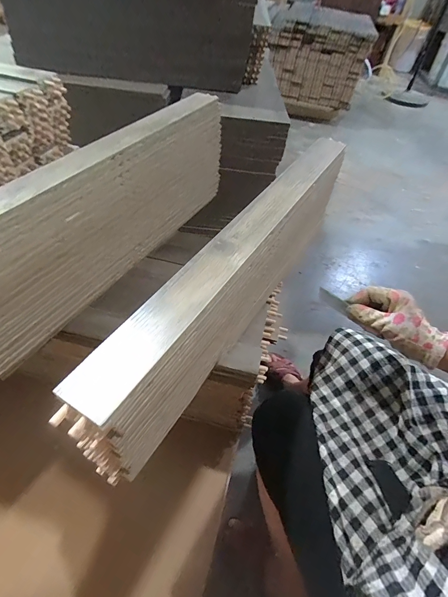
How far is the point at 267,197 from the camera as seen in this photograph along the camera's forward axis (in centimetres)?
49.9

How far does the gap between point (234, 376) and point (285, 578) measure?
37.6cm

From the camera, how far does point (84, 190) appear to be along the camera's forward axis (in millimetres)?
487

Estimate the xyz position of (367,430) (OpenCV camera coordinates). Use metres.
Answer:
(0.215, 0.198, 0.488)

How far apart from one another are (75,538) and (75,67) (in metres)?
1.076

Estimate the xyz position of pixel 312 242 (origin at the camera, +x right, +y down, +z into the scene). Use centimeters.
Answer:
(35.9, -22.8, 132.3)

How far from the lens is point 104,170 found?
50.8 cm

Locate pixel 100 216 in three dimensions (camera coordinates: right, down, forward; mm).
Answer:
(-206, -137, 543)

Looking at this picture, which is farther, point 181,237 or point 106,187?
point 181,237

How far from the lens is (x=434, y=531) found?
0.819 feet

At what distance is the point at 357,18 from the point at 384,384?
1.754m

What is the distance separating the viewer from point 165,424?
1.463 ft

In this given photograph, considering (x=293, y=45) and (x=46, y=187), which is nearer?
(x=46, y=187)

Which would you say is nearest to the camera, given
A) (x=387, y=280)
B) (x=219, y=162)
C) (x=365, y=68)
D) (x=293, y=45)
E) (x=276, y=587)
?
(x=276, y=587)

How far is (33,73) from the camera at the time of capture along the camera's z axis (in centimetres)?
56.5

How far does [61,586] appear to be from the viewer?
0.565 metres

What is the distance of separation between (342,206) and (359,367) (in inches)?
45.19

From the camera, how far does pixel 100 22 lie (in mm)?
735

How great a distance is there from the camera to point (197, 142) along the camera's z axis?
710 mm

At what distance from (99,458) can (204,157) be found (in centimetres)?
65.7

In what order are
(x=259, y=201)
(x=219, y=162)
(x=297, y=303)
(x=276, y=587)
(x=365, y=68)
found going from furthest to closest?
1. (x=365, y=68)
2. (x=297, y=303)
3. (x=219, y=162)
4. (x=276, y=587)
5. (x=259, y=201)

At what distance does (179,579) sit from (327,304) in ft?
3.018

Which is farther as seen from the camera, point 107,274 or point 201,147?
point 201,147
